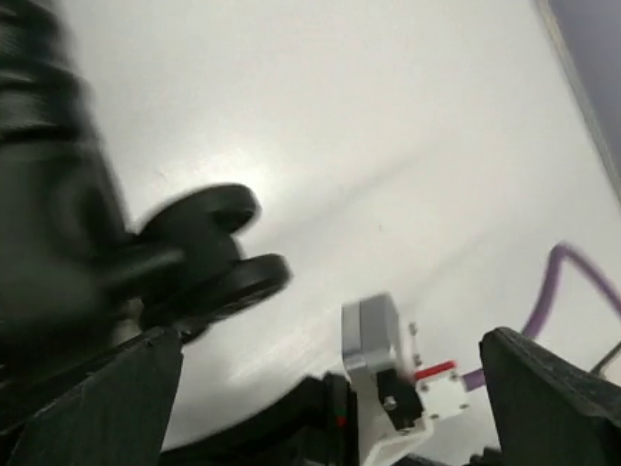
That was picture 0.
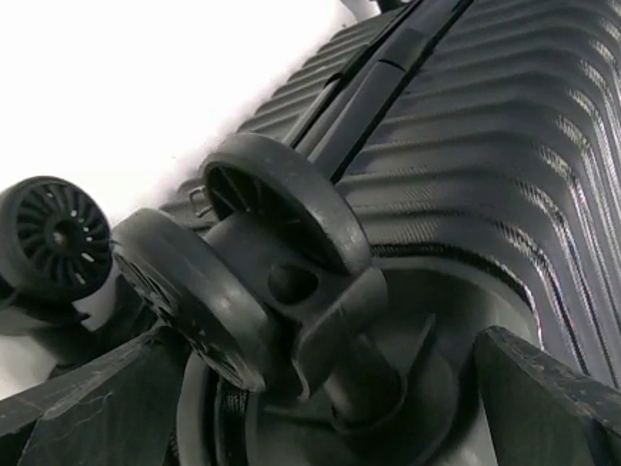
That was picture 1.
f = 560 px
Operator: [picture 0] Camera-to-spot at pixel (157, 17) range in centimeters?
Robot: about 41.2cm
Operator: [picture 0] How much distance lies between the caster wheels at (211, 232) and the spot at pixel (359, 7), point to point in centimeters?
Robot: about 36.1cm
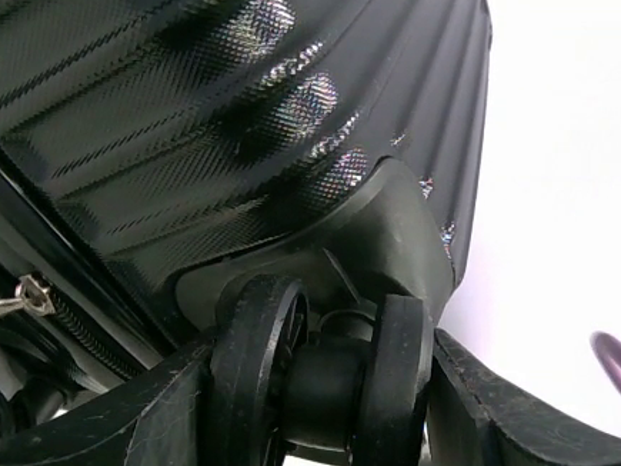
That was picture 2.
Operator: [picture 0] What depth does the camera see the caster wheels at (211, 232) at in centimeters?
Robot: about 19.1cm
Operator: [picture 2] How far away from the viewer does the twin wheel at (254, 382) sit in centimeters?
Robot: about 11.0cm
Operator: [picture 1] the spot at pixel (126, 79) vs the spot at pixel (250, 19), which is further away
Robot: the spot at pixel (250, 19)
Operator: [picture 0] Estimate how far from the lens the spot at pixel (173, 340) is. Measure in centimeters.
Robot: about 14.9cm
